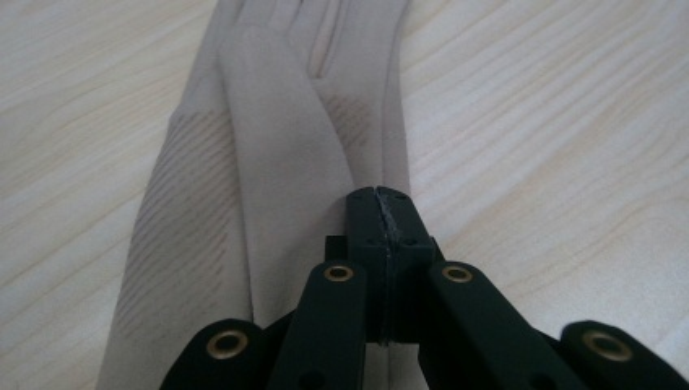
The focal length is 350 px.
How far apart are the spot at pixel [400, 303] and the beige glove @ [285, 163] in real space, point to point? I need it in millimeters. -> 53 millimetres
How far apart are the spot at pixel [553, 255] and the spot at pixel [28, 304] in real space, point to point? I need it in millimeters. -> 168 millimetres
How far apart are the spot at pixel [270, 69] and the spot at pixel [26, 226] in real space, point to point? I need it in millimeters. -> 101 millimetres
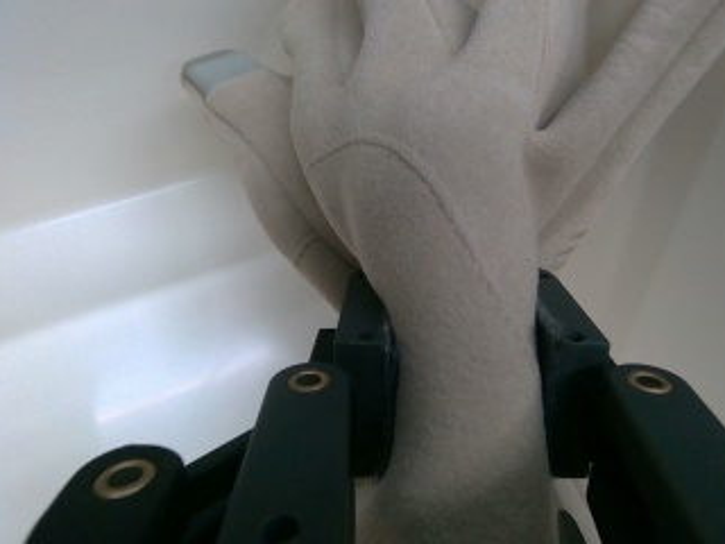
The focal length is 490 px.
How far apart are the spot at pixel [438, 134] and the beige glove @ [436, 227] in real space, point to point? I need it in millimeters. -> 16 millimetres
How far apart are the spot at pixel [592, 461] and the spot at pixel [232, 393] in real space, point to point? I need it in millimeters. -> 145 millimetres
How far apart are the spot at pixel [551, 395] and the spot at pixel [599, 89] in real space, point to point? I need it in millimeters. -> 62 millimetres
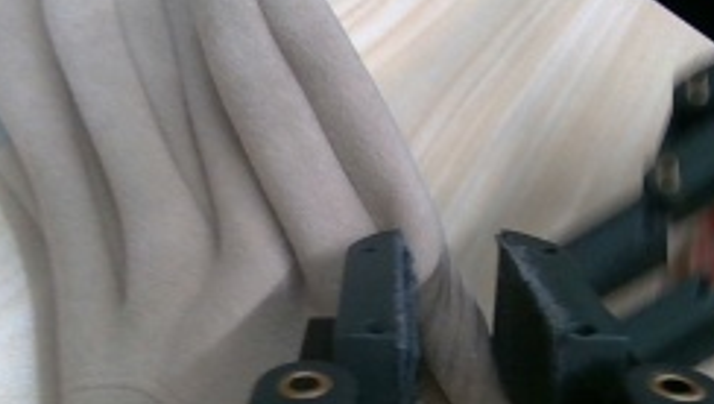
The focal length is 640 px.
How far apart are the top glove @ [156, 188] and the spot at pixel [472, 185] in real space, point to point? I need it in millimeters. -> 101 millimetres
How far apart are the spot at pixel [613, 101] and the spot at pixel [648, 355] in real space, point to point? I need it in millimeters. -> 154 millimetres
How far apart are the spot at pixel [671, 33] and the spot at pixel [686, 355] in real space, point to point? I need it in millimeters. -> 214 millimetres
